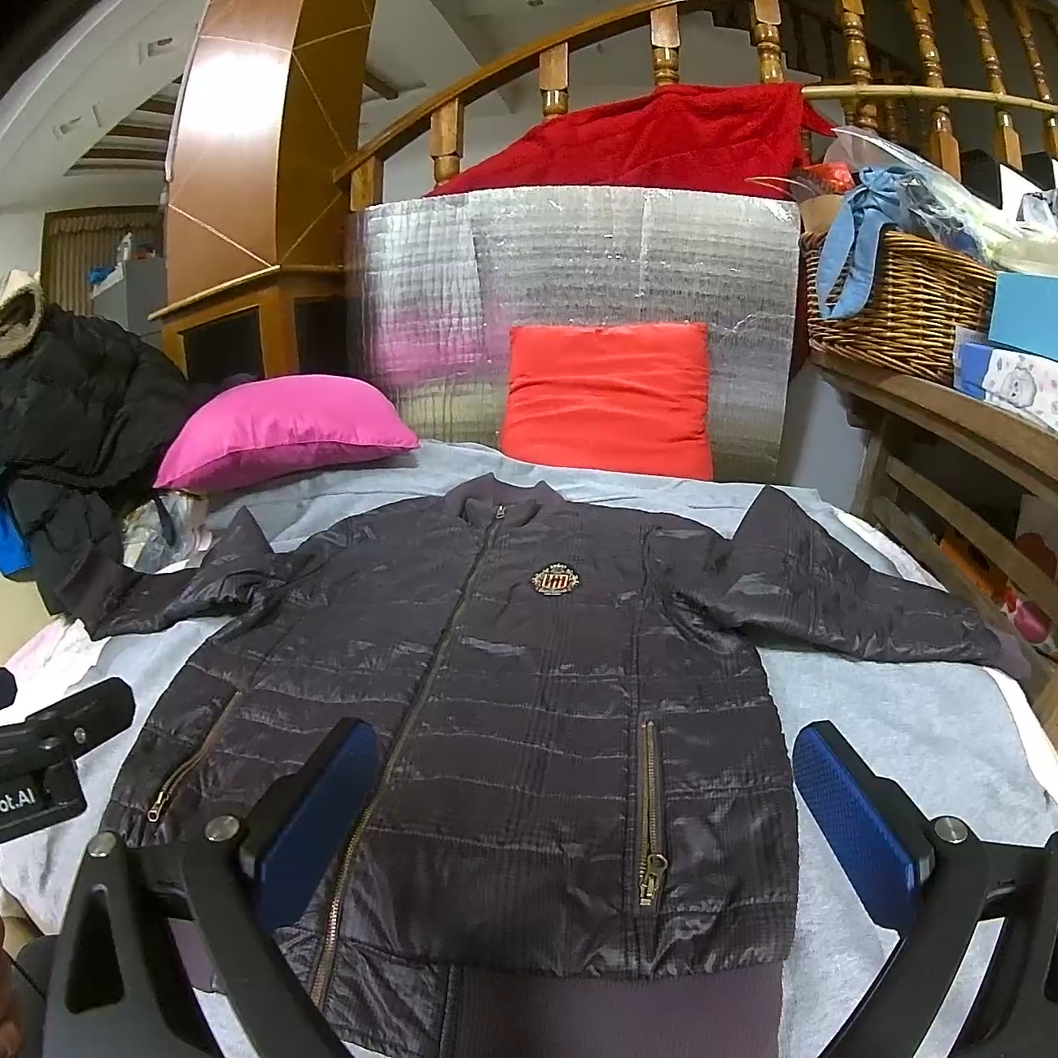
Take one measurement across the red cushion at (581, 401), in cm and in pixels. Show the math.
Real size ~ 38.7 cm
Opposite edges: (507, 401), (707, 401)
Apparent size = 707 - 507 = 200 px
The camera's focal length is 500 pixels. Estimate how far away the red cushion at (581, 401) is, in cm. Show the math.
Depth = focal length * real size / apparent size = 500 * 38.7 / 200 = 96.8 cm
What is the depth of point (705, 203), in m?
0.796
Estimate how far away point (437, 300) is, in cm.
94.0
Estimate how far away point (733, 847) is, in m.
0.255
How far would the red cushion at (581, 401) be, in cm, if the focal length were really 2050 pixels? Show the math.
Depth = focal length * real size / apparent size = 2050 * 38.7 / 200 = 396.7 cm
